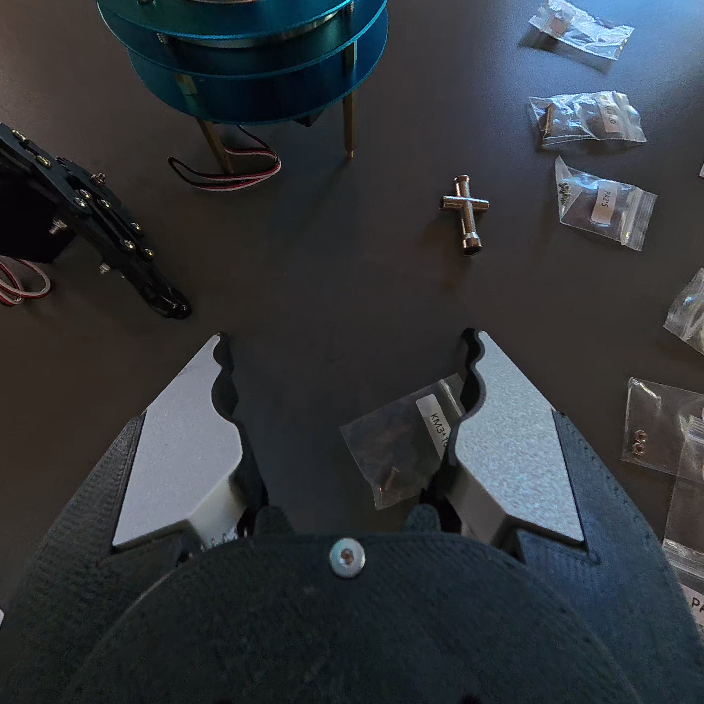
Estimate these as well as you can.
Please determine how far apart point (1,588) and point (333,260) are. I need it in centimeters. 20.2 centimeters
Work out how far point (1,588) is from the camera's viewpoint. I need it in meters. 0.121 meters
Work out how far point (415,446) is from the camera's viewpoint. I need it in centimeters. 13.4 centimeters
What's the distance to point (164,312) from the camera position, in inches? 5.2 inches
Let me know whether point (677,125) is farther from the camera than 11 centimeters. yes
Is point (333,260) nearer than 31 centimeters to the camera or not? yes
